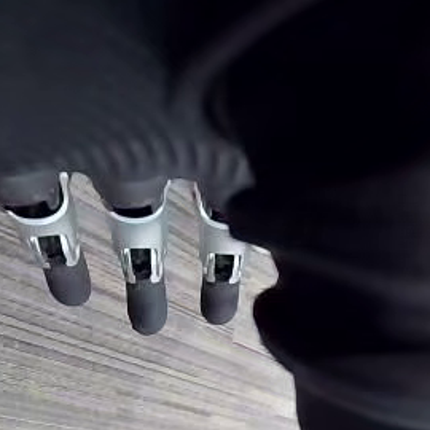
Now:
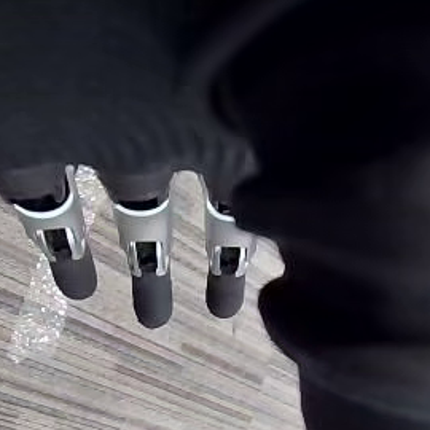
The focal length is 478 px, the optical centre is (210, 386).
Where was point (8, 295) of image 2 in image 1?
hidden
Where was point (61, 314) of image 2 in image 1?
hidden
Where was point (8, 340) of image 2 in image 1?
hidden
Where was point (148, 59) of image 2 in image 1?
on the gripper
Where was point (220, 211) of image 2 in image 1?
on the gripper
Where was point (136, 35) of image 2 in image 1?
on the gripper
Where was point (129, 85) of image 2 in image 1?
on the gripper
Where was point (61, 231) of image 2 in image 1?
on the gripper
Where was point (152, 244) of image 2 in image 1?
on the gripper
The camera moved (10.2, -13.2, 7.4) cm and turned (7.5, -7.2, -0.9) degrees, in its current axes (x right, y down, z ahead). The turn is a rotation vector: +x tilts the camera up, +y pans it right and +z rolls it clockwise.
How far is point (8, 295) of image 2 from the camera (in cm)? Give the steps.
Match in image 1: hidden, so can't triangulate
Estimated depth ≈ 55.3 cm
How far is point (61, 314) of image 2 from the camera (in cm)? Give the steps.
Match in image 1: hidden, so can't triangulate
Estimated depth ≈ 59.0 cm
